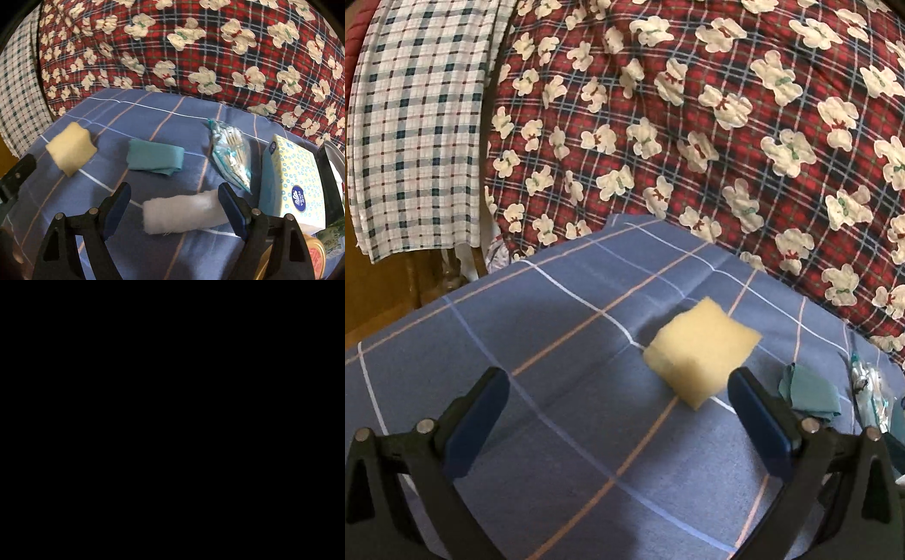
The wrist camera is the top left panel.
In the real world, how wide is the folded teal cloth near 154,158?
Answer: 4.0 centimetres
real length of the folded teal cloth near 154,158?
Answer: 7.3 centimetres
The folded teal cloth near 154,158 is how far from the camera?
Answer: 16.2 centimetres
